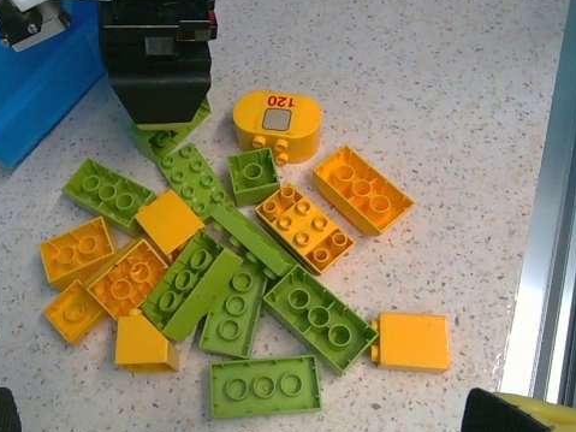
Which direction, left or right as seen in the image, should the green brick near (98, 189) be nudged to get it farther from the lime green lego near (263, 385)?
left
Turned a quarter turn counterclockwise, would the lime green lego near (263, 385) sit above the green brick near (98, 189) in the picture?
yes
If the items were listed from top to bottom as they appear in the image, would the lime green lego near (263, 385) come after the green brick near (98, 189)?
yes
